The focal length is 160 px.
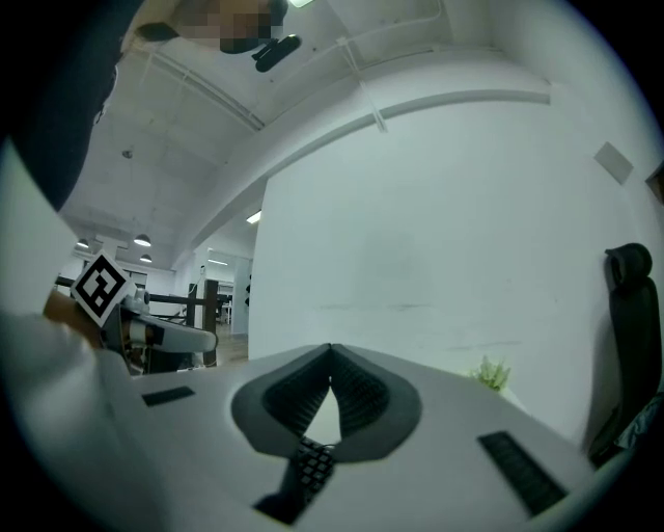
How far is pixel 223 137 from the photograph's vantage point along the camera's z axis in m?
1.847

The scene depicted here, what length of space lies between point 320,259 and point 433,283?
0.494 meters

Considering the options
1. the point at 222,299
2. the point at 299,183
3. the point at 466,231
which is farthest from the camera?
the point at 222,299

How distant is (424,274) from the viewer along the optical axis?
508mm

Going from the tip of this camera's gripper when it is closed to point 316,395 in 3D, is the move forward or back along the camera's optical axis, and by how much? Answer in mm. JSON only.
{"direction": "back", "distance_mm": 23}

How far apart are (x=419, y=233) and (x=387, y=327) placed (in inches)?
14.67

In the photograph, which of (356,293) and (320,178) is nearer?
(356,293)

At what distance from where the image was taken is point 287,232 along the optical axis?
91.3 cm

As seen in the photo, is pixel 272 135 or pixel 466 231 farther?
pixel 272 135

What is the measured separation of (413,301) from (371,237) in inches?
11.90

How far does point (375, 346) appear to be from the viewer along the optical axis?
543 mm

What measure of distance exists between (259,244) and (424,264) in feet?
3.312

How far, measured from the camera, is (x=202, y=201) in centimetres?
254.8

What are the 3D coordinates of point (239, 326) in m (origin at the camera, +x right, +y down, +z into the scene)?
(-2.455, 1.578, 3.595)

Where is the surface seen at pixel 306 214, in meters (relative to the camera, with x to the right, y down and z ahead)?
(-0.151, -0.296, 0.863)

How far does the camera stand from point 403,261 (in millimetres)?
555

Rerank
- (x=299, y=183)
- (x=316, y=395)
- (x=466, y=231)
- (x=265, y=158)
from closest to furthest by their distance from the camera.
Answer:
1. (x=316, y=395)
2. (x=466, y=231)
3. (x=299, y=183)
4. (x=265, y=158)

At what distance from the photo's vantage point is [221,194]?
182.4 centimetres

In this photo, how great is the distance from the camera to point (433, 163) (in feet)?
1.804

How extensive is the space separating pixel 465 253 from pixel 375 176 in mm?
524

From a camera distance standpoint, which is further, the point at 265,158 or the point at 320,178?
the point at 265,158

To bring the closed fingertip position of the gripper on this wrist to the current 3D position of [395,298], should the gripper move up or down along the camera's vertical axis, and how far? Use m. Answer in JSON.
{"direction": "down", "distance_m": 0.065}

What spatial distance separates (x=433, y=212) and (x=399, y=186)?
19.0 centimetres

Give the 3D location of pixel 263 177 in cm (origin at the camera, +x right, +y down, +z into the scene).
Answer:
(-62.1, -79.1, 121.4)

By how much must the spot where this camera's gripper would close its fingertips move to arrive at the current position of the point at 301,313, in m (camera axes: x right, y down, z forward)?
(-0.149, 0.178, 0.640)

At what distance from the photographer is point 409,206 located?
0.580 m

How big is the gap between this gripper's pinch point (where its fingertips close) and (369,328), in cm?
51.9
